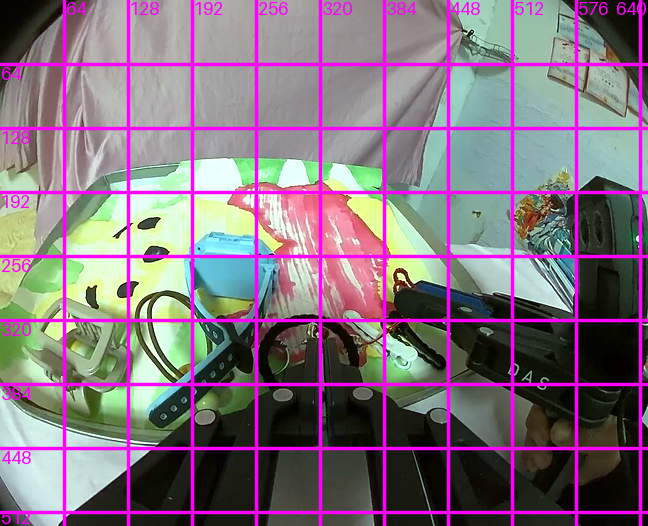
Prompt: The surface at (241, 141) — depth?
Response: 28.0 in

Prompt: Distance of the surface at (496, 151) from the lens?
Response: 31.8 in

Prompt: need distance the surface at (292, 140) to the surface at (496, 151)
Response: 35.8 in

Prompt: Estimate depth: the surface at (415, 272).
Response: 8.7 in

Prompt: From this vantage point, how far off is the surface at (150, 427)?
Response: 3.4 in

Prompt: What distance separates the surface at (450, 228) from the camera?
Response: 45.6 in

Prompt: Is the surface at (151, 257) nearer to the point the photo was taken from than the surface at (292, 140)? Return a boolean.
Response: true

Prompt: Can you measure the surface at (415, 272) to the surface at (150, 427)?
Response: 9.2 in

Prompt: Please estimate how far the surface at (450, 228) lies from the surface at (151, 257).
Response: 51.8 in

